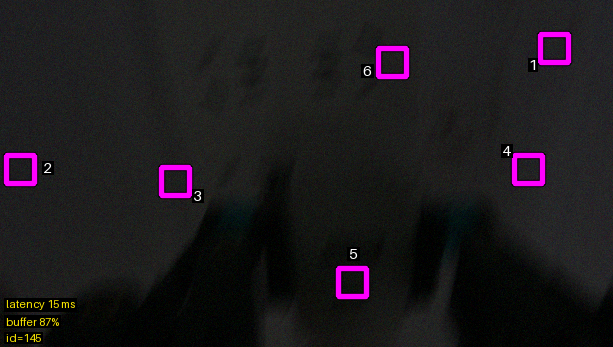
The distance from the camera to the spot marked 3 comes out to 15 cm.
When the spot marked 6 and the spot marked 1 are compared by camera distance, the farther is the spot marked 1.
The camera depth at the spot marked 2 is 15 cm.
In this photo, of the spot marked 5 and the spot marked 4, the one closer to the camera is the spot marked 5.
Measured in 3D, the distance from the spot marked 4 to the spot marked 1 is 5 cm.
